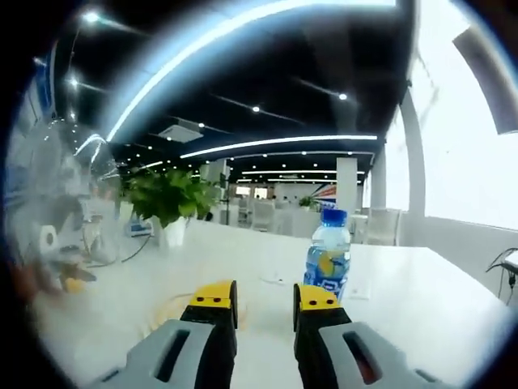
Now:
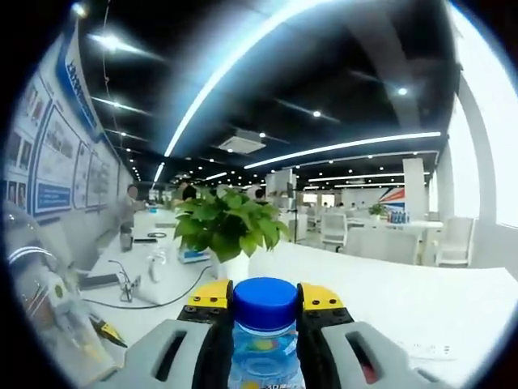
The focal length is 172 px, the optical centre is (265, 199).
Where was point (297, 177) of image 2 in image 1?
[231, 169]
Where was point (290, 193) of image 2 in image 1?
[223, 183]
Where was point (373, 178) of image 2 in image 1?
[306, 174]
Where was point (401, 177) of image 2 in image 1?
[334, 175]
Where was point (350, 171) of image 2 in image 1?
[284, 166]
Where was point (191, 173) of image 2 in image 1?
[128, 160]
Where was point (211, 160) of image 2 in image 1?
[150, 147]
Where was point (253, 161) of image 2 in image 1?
[190, 151]
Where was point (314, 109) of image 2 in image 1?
[255, 105]
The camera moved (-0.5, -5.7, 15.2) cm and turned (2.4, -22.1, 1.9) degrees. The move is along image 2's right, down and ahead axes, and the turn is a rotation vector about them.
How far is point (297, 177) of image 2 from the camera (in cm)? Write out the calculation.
In image 1: (231, 169)
Lens distortion: small
With the camera's turn undone = (231, 169) rotated by (-2.4, 22.1, -1.9) degrees = (297, 177)
Disparity in x = 297 - 297 = 0 px, too small to triangulate
Depth by eye ≈ 509.9 cm
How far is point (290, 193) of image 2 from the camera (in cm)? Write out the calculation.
In image 1: (223, 183)
Lens distortion: small
With the camera's turn undone = (223, 183) rotated by (-2.4, 22.1, -1.9) degrees = (290, 191)
Disparity in y = 191 - 193 = -2 px, too small to triangulate
Depth by eye ≈ 413.7 cm
